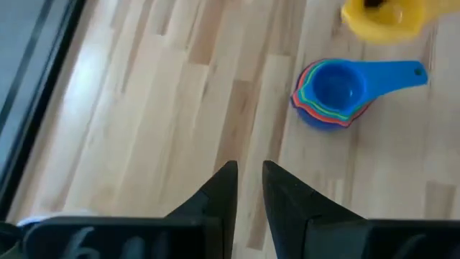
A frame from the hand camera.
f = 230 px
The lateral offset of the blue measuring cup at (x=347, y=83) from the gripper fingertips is 12 centimeters right.
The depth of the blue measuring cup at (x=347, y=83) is 27 centimeters.
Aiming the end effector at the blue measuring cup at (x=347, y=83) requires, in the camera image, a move up.
